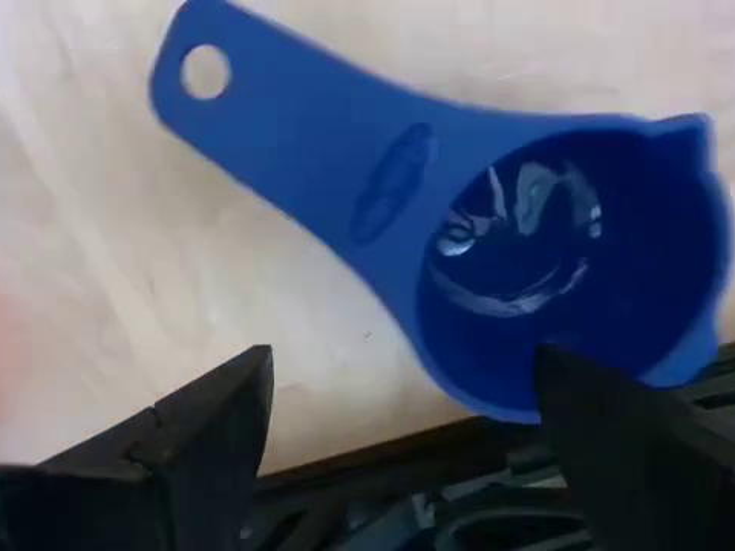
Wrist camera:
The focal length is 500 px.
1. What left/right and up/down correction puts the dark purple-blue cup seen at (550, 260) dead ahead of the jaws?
right: 0.053 m, up: 0.005 m
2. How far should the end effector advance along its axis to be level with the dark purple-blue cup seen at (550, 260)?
0.055 m
